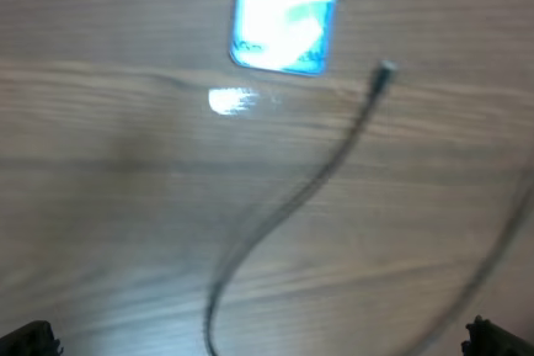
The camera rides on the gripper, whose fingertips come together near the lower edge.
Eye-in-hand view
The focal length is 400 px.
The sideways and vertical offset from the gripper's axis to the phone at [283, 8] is 2.5 centimeters to the right and 7.2 centimeters up.
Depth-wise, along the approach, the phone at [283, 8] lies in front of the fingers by 27.3 centimeters.
